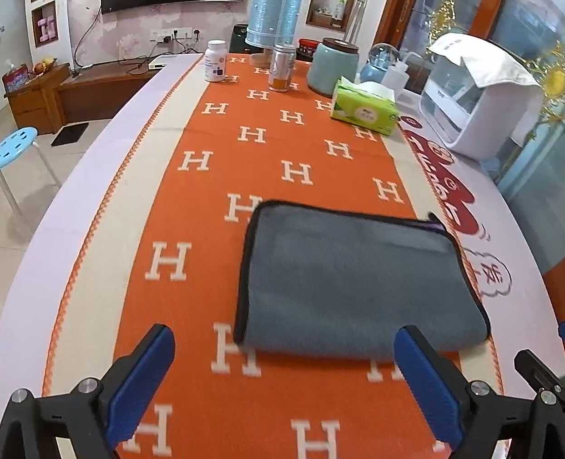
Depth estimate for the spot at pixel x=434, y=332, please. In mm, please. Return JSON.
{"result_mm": 254}
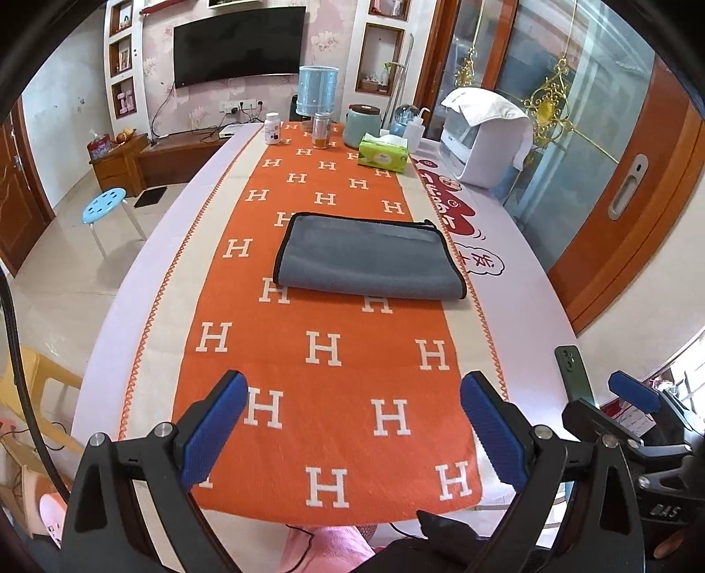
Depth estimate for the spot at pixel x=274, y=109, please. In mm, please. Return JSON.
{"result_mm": 1806}
